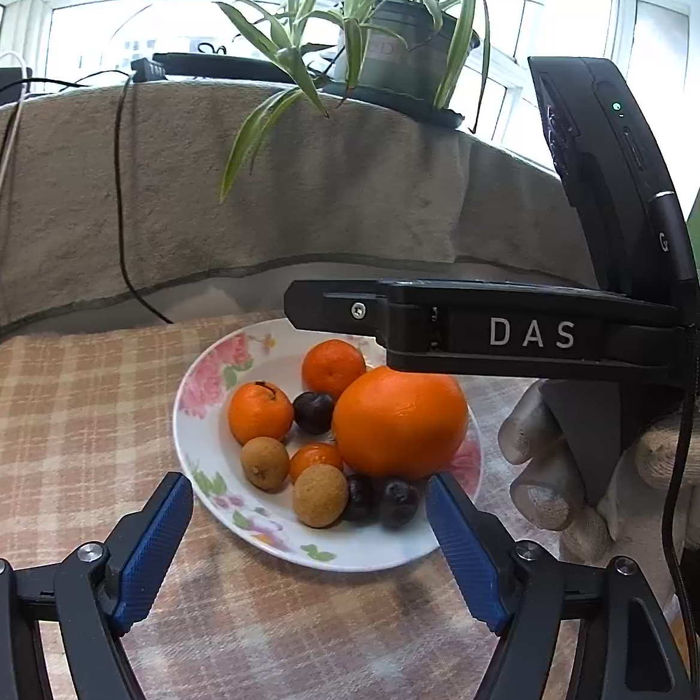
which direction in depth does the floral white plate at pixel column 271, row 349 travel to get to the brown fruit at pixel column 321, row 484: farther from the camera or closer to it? closer
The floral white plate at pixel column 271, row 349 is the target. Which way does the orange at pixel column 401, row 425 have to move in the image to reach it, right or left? left
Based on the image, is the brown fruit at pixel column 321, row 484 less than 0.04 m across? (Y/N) Y
